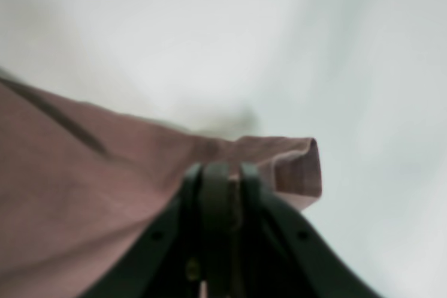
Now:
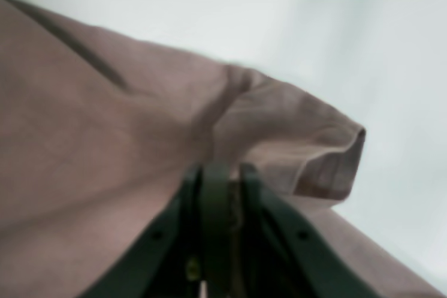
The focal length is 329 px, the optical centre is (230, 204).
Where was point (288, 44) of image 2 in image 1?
[249, 111]
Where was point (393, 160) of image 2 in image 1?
[343, 210]
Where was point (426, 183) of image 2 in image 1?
[372, 230]
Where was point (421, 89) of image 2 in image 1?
[365, 148]
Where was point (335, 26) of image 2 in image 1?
[290, 95]
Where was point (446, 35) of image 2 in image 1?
[385, 101]
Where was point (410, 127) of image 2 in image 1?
[356, 181]
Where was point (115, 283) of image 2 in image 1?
on the gripper
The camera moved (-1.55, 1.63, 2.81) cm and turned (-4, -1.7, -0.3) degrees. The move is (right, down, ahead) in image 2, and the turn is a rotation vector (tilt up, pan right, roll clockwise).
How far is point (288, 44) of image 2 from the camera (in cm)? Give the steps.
Match in image 1: (249, 111)
Lens distortion: small
Without the rotation = (249, 111) rotated by (4, 1.7, 0.3) degrees = (260, 86)
Shift in y = 86 - 44 = 42 px
Pixels from centre = 86 - 204 = -118 px
Depth = (focal length * move down - pixels from centre * move ahead) / shift = (329 * 1.63 - (-118) * 2.81) / 42 = (536.27 - (-331.58)) / 42 = 867.85 / 42 = 20.7 cm
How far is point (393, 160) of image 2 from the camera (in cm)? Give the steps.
Match in image 1: (343, 210)
Lens distortion: small
Without the rotation = (343, 210) rotated by (4, 1.7, 0.3) degrees = (354, 188)
Shift in x = 354 - 393 = -39 px
Pixels from centre = 354 - 230 = 124 px
Depth = (focal length * move right - pixels from centre * move ahead) / shift = (329 * (-1.55) - 124 * 2.81) / (-39) = (-509.95 - 348.44) / (-39) = -858.39 / (-39) = 22.0 cm
